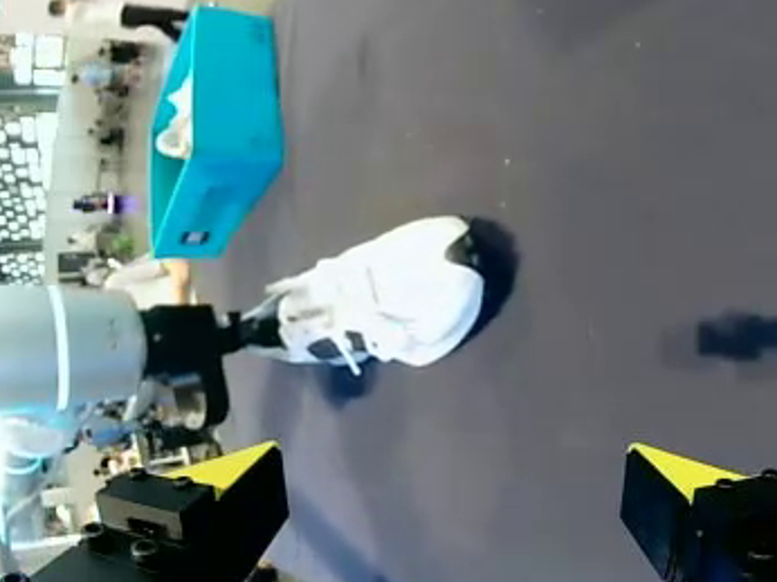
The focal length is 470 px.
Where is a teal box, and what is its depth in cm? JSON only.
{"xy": [203, 198], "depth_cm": 63.0}
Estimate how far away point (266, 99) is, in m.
0.620
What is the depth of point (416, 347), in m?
0.358
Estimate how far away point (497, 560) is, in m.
0.373
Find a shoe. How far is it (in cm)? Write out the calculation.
Location: (396, 299)
Opposite edges: (347, 252), (394, 361)
Span in pixels = √((394 - 347)² + (361 - 252)²) = 119 px
True span ≈ 9.6 cm
Distance = focal length · true span / span in pixels = 470 · 9.6 / 119 = 37.9 cm
